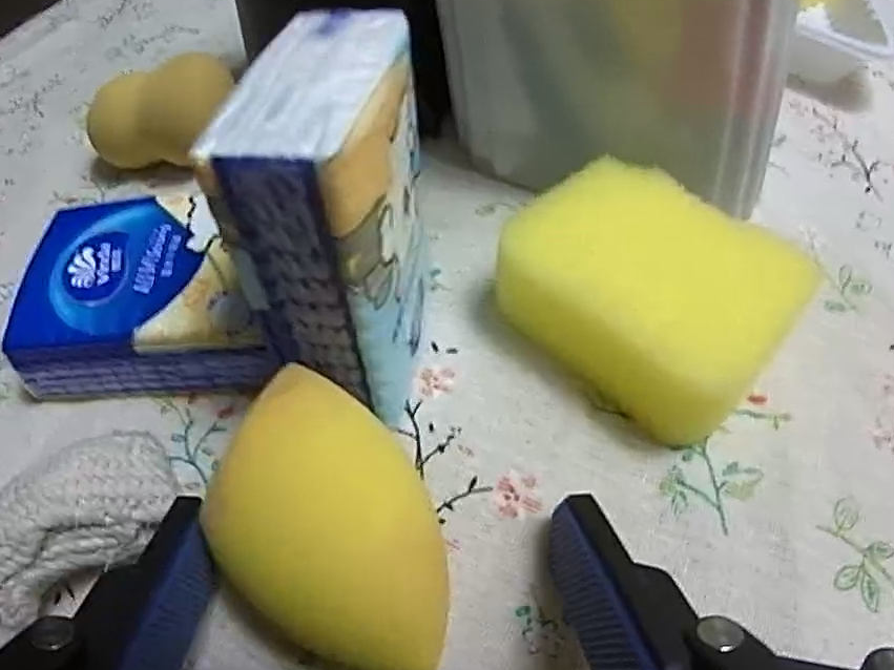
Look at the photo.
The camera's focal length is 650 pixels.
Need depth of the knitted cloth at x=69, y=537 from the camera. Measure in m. approx. 0.11 meters
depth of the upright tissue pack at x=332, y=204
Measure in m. approx. 0.09 meters
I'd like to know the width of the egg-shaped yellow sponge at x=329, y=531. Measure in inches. approx. 2 inches
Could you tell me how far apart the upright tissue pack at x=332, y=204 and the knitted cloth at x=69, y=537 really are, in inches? approx. 3 inches
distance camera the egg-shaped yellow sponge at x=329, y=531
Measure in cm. approx. 9 centimeters
